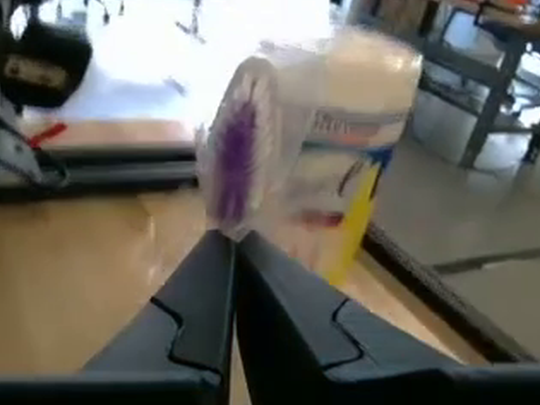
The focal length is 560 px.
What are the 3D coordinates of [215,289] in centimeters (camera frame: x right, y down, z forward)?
(-0.8, 1.2, 7.9)

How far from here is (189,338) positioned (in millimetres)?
65

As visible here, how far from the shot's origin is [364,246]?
21.63 inches

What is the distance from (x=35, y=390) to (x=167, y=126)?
2.089ft

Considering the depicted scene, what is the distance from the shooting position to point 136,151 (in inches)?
22.27

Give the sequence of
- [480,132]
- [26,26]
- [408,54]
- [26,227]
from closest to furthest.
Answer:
[26,26] → [408,54] → [26,227] → [480,132]

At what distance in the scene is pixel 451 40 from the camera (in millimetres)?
3503

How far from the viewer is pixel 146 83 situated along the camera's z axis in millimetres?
3047

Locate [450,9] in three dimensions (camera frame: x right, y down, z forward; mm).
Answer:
(1073, -1165, 3461)

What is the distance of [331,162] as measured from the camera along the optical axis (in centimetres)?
33.4

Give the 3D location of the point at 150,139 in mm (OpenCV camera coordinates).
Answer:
(-133, -69, 606)

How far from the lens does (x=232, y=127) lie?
0.118 m

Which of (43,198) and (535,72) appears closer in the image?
(43,198)

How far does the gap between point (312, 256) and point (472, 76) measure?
308.5 cm

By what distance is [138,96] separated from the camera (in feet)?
9.371

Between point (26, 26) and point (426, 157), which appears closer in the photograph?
point (26, 26)

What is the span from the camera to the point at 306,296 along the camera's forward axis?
79 mm

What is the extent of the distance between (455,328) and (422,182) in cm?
244.6

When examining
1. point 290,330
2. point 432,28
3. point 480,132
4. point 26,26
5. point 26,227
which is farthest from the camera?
point 432,28

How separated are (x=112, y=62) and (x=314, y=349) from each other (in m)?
3.390

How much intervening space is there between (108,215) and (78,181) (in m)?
0.045

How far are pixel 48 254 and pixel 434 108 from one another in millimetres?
3330

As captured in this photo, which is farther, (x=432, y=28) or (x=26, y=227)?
(x=432, y=28)
